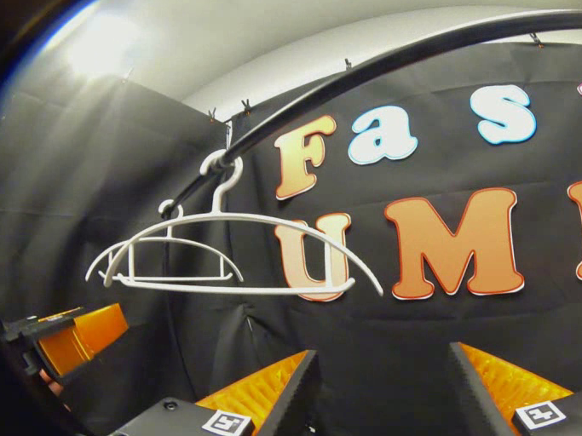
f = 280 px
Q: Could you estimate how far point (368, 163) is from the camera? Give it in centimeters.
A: Looks like 79.3 centimeters.
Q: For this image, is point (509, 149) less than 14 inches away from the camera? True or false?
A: False
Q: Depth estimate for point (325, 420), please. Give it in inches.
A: The depth is 27.7 inches.
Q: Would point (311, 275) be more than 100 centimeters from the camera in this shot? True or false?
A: False
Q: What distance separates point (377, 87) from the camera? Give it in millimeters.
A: Close to 843 millimeters.
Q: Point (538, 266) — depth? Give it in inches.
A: Point (538, 266) sits about 17.4 inches away.
